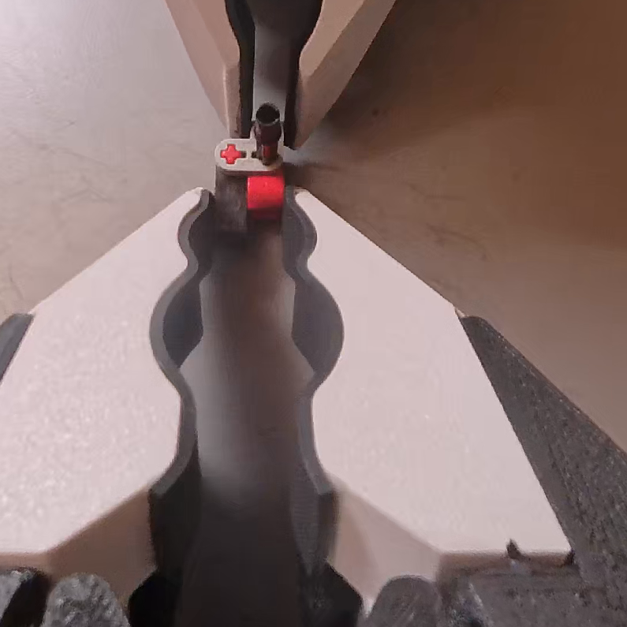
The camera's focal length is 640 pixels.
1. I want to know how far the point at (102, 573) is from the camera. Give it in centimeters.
~6.8 cm
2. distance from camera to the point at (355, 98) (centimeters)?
~16.1 cm
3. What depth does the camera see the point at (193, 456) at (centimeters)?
~7.6 cm
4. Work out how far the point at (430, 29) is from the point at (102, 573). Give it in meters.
~0.152 m
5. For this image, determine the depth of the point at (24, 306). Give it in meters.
~0.144 m
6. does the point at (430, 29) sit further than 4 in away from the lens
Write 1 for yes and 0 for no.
1
